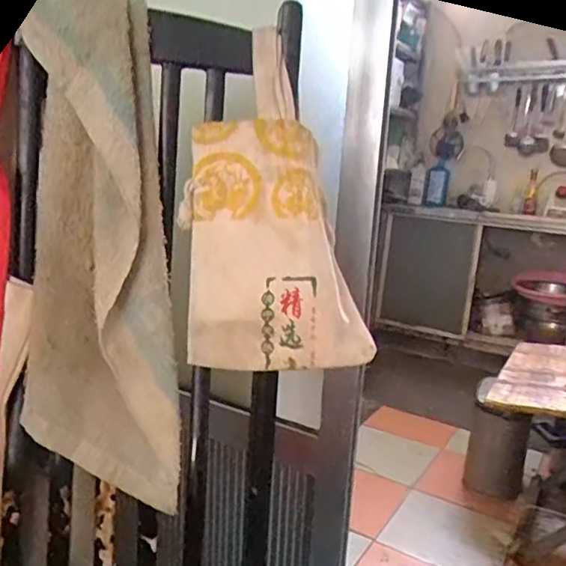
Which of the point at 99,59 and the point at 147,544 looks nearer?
the point at 99,59

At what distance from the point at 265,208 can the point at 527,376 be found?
1251 millimetres

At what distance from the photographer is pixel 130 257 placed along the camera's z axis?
0.54 m

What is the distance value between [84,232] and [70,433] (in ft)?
0.62

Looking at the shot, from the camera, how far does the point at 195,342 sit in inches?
22.35

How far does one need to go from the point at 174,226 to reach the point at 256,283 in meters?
0.10

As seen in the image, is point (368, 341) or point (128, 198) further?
point (368, 341)

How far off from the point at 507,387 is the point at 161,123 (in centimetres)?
122.7

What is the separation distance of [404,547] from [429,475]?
0.42 meters

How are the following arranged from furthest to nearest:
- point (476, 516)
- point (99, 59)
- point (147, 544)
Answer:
point (476, 516), point (147, 544), point (99, 59)

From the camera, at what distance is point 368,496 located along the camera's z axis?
1825 millimetres

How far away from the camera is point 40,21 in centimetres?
52.3

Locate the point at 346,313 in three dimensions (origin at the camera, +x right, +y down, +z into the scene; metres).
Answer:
(0.065, 0.031, 0.606)

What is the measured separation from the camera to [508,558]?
1561 mm

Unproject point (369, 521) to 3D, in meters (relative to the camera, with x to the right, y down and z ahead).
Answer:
(0.265, 0.731, 1.801)

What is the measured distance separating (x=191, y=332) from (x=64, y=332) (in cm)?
11.7

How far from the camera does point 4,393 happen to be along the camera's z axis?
557 mm

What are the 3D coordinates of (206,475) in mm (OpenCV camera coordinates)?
(-80, 200, 611)

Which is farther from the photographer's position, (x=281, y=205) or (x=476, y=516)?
(x=476, y=516)

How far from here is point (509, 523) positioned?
1660mm

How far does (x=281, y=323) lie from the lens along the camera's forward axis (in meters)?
0.57

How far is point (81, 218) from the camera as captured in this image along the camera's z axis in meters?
0.54

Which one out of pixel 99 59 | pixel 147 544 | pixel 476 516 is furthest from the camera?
pixel 476 516
